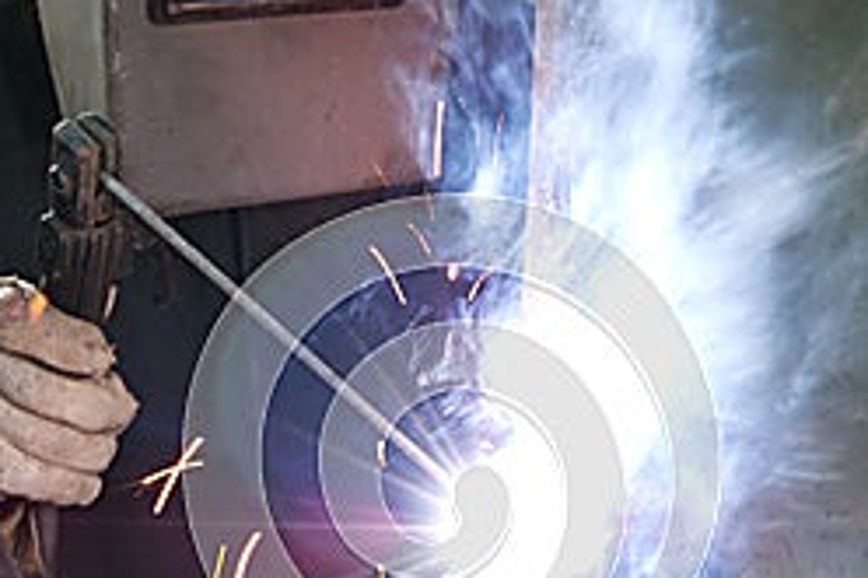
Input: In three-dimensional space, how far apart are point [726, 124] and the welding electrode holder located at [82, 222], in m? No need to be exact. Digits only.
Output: 0.4
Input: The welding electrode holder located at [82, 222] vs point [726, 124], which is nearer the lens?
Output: point [726, 124]
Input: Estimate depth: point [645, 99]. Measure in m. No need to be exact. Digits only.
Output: 1.2
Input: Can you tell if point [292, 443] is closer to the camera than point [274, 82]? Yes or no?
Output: No
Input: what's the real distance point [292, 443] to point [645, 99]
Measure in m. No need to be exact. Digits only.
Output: 0.7
